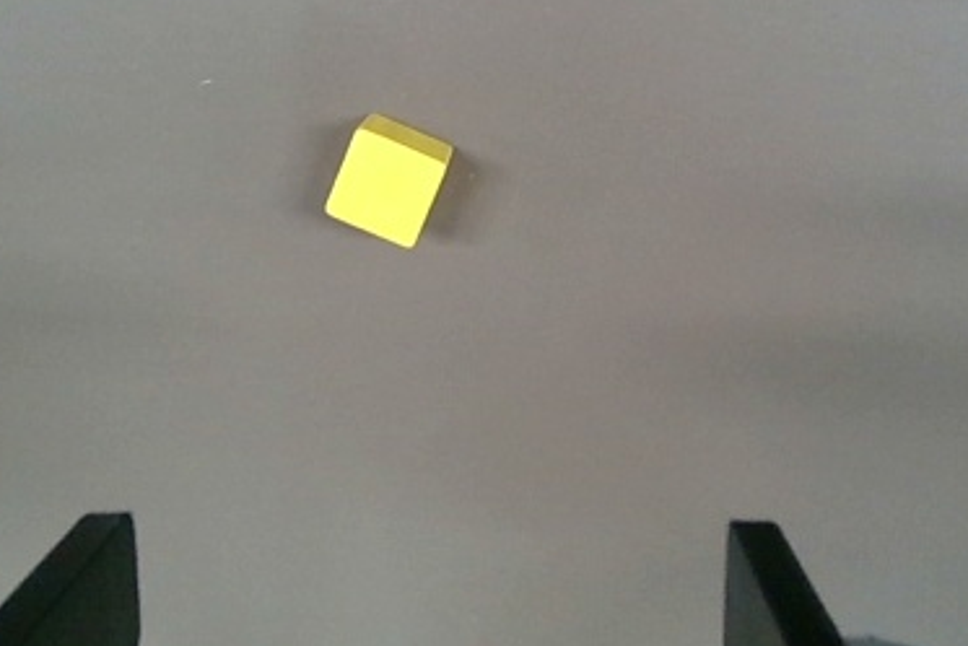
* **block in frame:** True.
